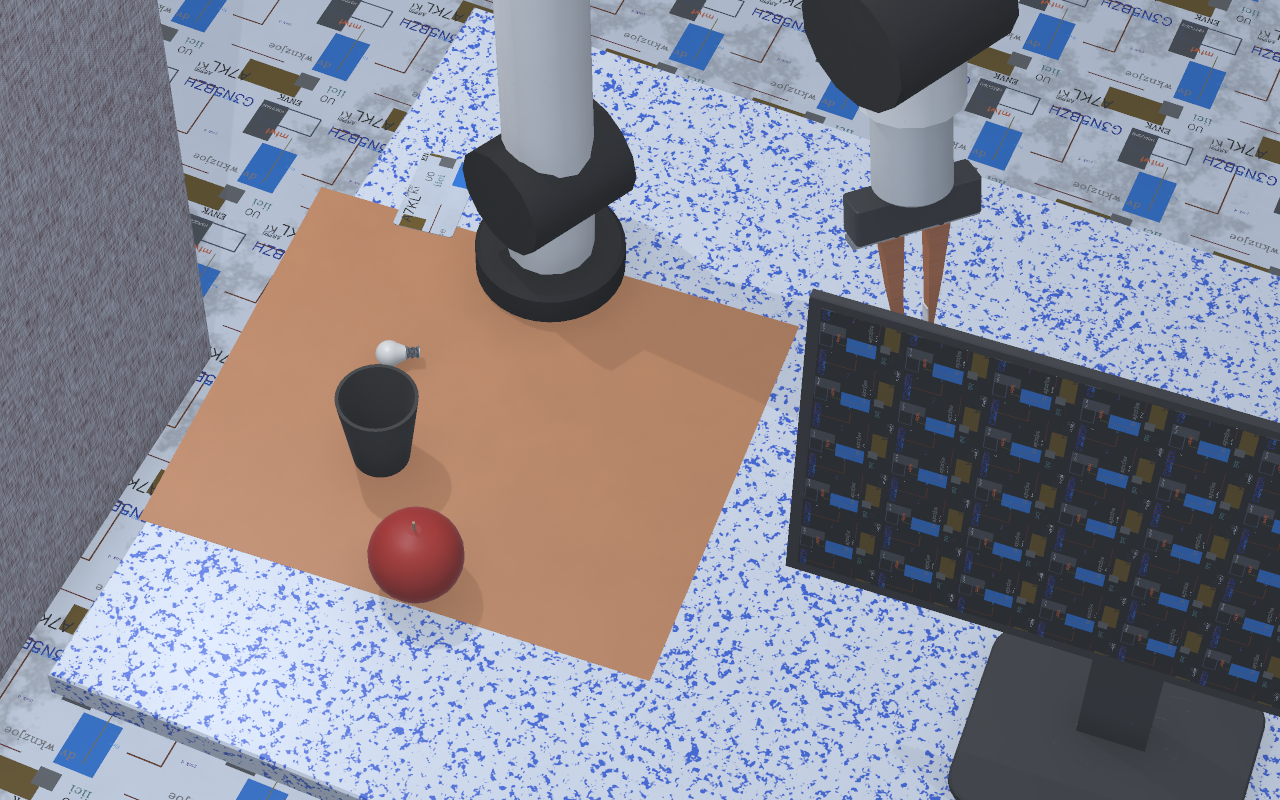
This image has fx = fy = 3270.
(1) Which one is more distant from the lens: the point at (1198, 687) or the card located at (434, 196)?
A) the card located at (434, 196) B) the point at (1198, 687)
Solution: A) the card located at (434, 196)
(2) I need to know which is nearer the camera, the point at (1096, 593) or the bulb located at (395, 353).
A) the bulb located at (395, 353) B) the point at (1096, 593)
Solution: B) the point at (1096, 593)
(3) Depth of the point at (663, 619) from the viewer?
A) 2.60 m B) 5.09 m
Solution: A) 2.60 m
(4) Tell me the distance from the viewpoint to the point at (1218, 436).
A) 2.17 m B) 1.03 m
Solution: A) 2.17 m
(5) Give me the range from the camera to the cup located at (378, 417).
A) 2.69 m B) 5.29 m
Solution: A) 2.69 m
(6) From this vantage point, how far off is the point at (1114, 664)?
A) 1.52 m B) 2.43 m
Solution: B) 2.43 m
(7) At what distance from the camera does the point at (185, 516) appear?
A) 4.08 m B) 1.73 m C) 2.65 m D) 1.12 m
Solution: C) 2.65 m
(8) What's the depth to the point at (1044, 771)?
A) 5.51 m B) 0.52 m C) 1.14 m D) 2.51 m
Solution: D) 2.51 m
